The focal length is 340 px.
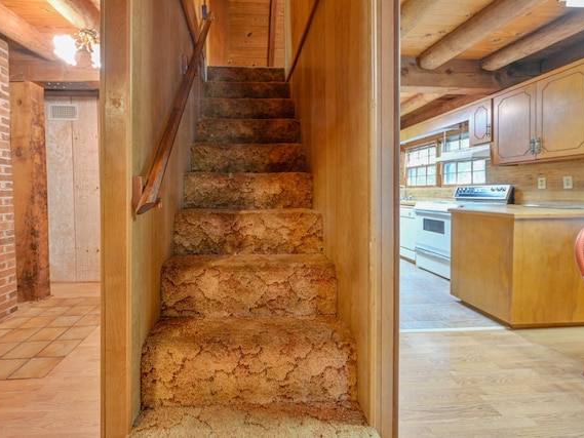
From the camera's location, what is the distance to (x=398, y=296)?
1246 millimetres

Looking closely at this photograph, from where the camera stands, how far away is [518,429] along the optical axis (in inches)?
58.8

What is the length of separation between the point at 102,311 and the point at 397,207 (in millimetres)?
1141

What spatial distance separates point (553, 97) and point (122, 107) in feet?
11.4

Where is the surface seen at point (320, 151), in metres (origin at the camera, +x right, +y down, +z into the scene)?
(0.17, -0.40, 2.01)

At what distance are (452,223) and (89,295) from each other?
3.91 meters

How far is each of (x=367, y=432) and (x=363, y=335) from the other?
33 cm

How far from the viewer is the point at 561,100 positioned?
2860mm

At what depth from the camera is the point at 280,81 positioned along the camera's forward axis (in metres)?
3.52

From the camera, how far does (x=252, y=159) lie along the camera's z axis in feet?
8.09

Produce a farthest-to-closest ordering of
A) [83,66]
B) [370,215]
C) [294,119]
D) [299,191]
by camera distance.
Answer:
[83,66] > [294,119] > [299,191] > [370,215]

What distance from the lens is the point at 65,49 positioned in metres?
2.72

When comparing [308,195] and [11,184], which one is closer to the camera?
[308,195]

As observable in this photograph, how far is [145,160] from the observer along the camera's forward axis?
1.42 m

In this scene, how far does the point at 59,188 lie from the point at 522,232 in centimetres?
505

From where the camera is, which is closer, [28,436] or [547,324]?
[28,436]

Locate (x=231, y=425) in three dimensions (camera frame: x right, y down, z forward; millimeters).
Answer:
(-227, 781, 1287)

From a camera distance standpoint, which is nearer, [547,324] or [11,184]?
[547,324]

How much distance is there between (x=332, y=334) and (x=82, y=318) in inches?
102

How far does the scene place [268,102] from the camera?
301cm

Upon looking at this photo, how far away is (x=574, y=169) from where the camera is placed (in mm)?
3154

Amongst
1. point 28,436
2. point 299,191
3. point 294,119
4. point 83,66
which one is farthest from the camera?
point 83,66

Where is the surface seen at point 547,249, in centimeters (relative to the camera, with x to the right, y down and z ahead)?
(202, 24, 260)
